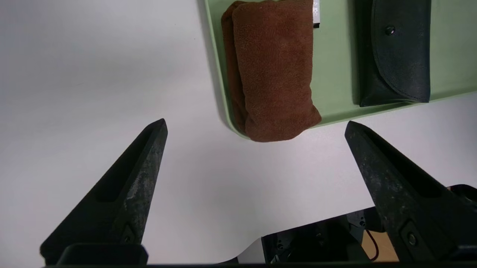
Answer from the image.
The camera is 27.0 centimetres above the work surface.
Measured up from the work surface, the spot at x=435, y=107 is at 0.0 centimetres.
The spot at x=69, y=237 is 20.9 centimetres above the work surface.
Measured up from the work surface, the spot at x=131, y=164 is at 18.1 centimetres.
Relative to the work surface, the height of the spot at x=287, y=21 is 5.8 centimetres.
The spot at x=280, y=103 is 6.1 centimetres above the work surface.
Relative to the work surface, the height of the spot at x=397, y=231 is 20.7 centimetres.
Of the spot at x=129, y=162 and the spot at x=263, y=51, the spot at x=129, y=162 is higher.
